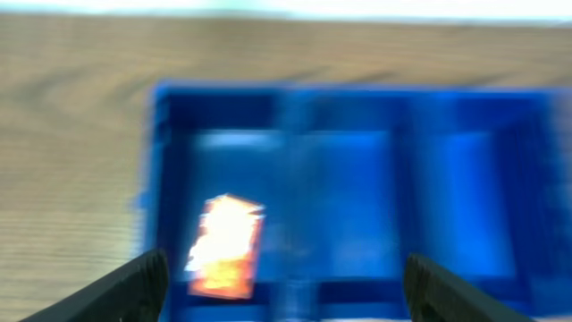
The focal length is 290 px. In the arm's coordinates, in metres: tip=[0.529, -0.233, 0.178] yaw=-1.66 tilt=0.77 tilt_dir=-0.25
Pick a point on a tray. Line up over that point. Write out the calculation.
Tray: pixel (358, 179)
Spot straight below the gripper: (261, 255)
Offset right in the image ≈ 0.092 m
Offset up in the image ≈ 0.074 m
Image right, in the arm's axes = (cos(yaw), sin(yaw)) = (cos(-1.66), sin(-1.66)) = (-0.089, -0.996)
Image up, in the arm's axes = (-sin(yaw), cos(yaw)) = (0.996, -0.089)
Move = offset right · image right + offset up · image up = 0.092 · (-0.089, -0.996) + 0.074 · (0.996, -0.089) = (0.066, -0.098) m
New position = tip + move = (0.529, -0.233) + (0.066, -0.098) = (0.595, -0.331) m
Distance to move = √(0.066² + (-0.098)²) = 0.118 m
Lined up before moving (within 0.02 m)? 0.118 ≥ 0.02, so no
